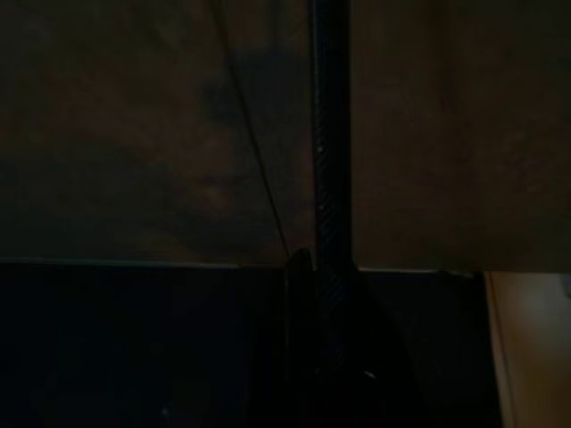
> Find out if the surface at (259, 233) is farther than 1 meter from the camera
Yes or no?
no
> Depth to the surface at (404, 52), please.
0.193 meters
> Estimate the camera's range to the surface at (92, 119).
0.274 meters
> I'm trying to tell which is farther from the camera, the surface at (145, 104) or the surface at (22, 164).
the surface at (22, 164)
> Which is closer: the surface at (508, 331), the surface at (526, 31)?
the surface at (526, 31)
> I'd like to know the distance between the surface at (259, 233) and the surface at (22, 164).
0.276 meters
